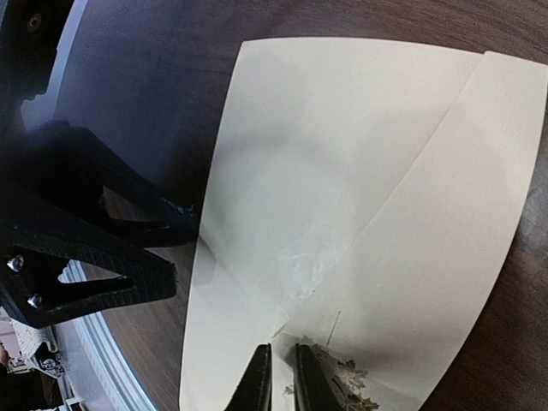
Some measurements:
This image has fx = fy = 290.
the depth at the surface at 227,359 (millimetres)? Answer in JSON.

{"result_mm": 118}

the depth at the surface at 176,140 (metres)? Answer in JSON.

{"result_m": 0.137}

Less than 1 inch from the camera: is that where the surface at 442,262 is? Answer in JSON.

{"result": false}

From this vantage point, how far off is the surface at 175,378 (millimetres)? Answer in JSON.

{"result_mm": 152}

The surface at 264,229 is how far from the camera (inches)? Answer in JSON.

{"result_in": 4.0}

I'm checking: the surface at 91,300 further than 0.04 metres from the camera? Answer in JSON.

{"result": true}

